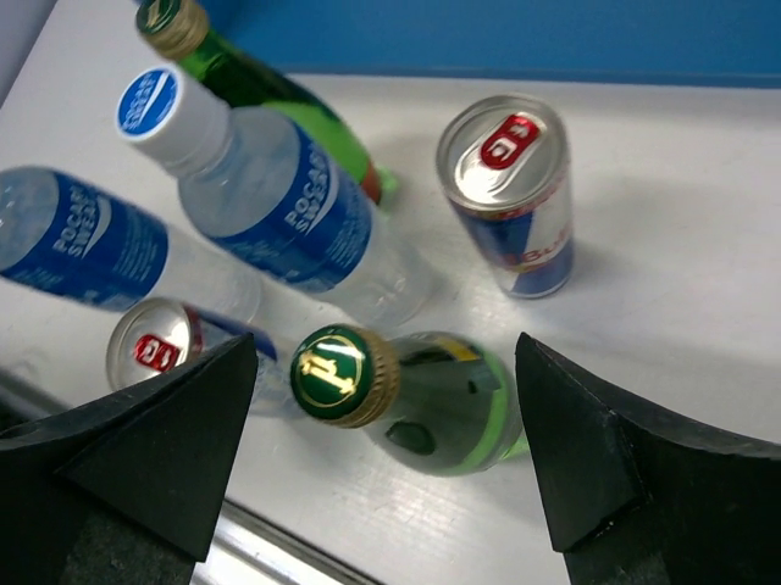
### left/right distance from the fingertips to the can at [503, 152]
Roughly is fine. Reply in plain English.
Close to 2in right.

### Can you tell how far the can at [503, 152] is from the camera? Roughly is fine. Reply in plain English.
It's about 7in away.

